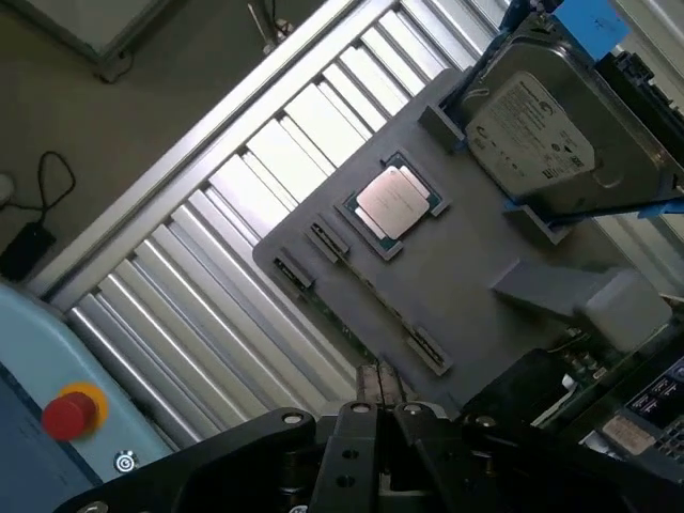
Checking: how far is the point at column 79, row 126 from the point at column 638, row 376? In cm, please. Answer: 136.4 cm
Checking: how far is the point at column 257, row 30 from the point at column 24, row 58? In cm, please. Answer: 66.1 cm
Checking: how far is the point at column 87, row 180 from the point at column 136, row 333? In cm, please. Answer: 105.1 cm
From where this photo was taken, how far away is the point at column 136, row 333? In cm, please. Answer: 33.1 cm
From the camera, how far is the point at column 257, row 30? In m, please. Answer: 1.136 m
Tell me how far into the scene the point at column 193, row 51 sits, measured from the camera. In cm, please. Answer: 114.4 cm
